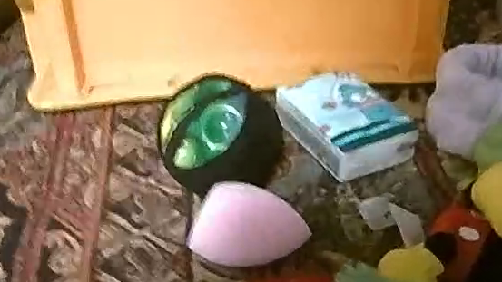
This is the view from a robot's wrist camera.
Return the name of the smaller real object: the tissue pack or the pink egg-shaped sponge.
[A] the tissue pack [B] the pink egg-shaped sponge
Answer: B
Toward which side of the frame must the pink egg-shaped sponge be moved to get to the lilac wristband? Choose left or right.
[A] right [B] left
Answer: A
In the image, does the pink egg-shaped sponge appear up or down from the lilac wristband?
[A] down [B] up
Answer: A
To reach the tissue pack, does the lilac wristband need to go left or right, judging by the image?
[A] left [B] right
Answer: A
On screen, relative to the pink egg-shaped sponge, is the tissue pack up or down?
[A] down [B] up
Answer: B
